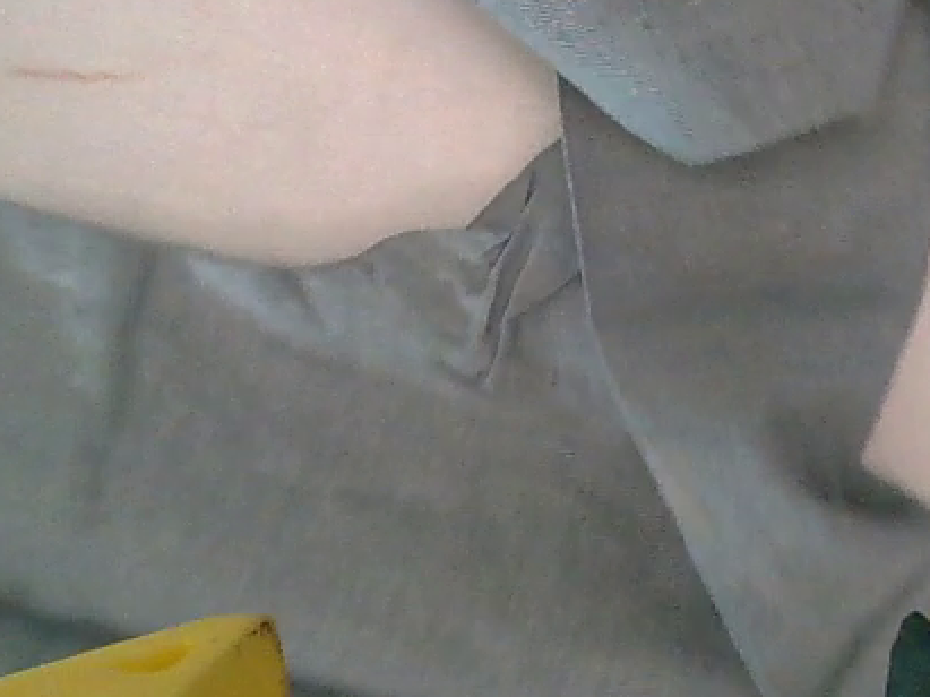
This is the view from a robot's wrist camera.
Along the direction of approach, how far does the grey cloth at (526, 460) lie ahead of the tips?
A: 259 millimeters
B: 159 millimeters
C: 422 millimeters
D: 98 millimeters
D
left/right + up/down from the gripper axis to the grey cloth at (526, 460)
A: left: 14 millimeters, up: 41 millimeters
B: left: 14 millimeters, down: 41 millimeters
B
